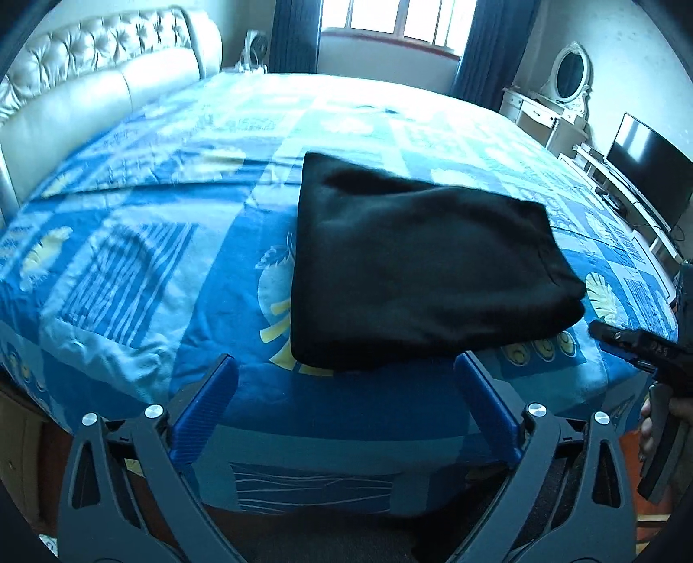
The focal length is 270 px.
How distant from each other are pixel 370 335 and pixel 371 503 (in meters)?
0.117

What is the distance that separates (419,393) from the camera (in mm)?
176

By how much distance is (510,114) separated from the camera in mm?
2088

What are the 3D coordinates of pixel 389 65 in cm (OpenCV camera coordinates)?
(47.2, -234.6, 218.7)

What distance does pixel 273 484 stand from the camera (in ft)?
0.426

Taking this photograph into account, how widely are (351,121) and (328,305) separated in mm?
564

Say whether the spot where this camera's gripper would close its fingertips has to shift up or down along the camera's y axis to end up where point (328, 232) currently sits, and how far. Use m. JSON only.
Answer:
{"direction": "up", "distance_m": 0.071}

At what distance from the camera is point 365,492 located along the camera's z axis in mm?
134

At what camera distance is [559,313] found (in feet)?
0.607

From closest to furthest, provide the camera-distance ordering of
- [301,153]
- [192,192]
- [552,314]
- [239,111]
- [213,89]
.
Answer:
[552,314] < [192,192] < [301,153] < [239,111] < [213,89]

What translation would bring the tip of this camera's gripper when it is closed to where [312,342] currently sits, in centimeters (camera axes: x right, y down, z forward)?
(-1.9, 0.1, 1.7)

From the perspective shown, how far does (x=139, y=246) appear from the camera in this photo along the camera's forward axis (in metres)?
0.232

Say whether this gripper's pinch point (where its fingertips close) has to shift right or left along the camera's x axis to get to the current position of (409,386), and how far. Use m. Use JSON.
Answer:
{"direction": "right", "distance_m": 0.046}

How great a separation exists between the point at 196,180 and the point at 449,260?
355 mm

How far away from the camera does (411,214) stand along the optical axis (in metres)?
0.234

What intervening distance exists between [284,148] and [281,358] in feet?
1.224

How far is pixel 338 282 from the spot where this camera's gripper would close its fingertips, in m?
0.053

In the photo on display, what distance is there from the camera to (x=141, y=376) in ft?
0.496

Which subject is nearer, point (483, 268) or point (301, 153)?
point (483, 268)

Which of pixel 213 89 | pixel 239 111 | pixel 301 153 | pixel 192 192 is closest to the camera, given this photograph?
pixel 192 192

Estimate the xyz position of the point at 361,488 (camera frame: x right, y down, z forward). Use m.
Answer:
(0.010, 0.137, 0.136)

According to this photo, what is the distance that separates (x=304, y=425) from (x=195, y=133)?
0.614 metres

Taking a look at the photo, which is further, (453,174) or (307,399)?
(453,174)

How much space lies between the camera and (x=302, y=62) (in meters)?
2.067

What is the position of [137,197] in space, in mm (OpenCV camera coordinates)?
(-316, -125, 296)

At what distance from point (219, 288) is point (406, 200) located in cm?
19.0

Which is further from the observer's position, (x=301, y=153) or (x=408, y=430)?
(x=301, y=153)
